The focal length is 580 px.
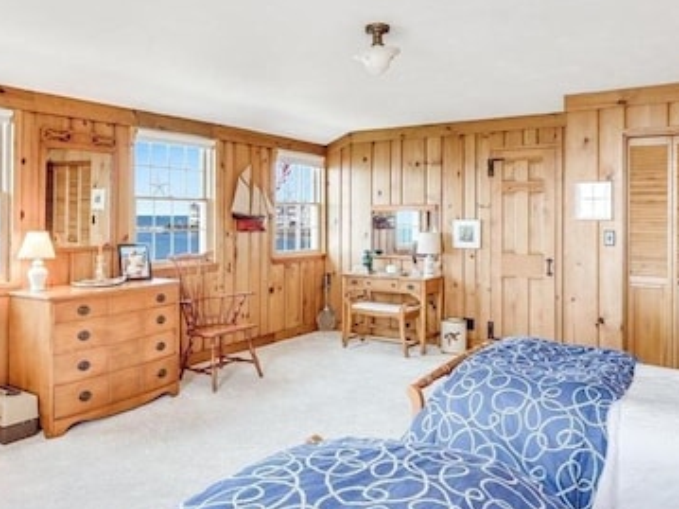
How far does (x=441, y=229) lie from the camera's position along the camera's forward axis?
21.2 ft

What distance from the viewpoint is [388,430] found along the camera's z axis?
3904 mm

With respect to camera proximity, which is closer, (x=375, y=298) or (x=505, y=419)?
(x=505, y=419)

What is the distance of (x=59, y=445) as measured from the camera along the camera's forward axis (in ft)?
11.7

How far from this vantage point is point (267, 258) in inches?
250

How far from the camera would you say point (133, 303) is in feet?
13.9

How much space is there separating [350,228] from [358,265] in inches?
18.2

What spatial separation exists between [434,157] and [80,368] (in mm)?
4212

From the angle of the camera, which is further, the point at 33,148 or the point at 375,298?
the point at 375,298

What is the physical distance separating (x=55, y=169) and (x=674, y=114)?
188 inches

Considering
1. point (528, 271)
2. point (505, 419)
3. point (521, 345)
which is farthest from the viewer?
point (528, 271)

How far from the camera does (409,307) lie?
613cm

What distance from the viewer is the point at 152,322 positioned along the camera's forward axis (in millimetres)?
4392

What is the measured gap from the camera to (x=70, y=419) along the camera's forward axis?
3.79 metres

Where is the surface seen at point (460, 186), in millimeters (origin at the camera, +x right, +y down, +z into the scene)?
(1292, -746, 6306)

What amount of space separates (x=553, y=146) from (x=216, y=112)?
327 cm

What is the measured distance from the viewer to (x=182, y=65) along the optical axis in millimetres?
3936

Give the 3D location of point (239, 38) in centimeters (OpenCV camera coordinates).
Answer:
(-60, -129, 338)

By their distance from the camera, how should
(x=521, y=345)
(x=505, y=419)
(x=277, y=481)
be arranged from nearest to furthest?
1. (x=277, y=481)
2. (x=505, y=419)
3. (x=521, y=345)

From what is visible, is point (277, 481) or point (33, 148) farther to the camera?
point (33, 148)

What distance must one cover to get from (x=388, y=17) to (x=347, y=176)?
4049mm

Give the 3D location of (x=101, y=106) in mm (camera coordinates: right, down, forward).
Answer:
(-1896, -1176, 4476)

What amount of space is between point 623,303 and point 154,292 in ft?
12.3
